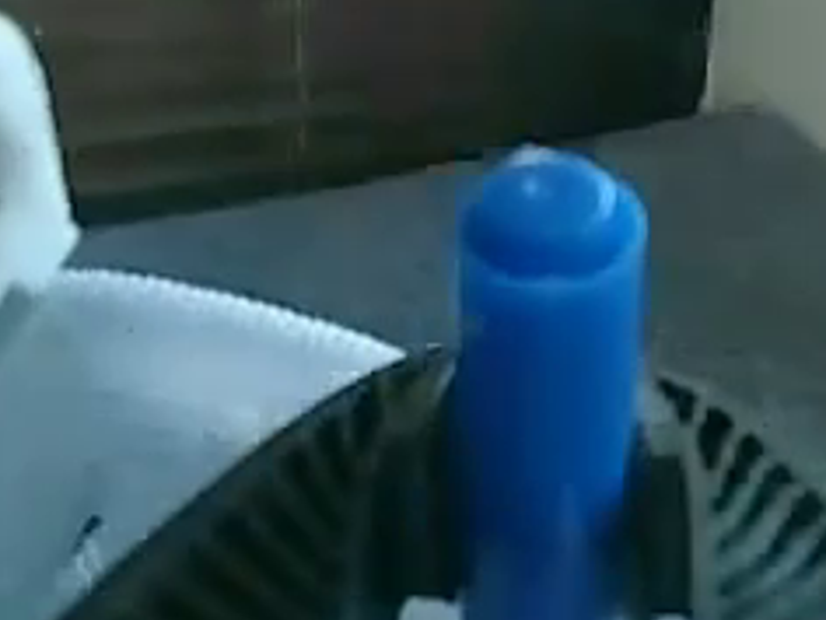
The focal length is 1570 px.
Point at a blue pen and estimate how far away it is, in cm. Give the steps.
Pixel: (551, 250)
Edges: (459, 512), (616, 522)
Apparent size = sqrt((616 - 459)**2 + (522 - 512)**2) = 157 px
Actual size ~ 1.1 cm
Depth = focal length * actual size / apparent size = 1570 * 1.1 / 157 = 11.0 cm
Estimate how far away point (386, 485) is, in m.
0.11
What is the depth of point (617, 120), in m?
0.70
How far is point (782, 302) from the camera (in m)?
0.53
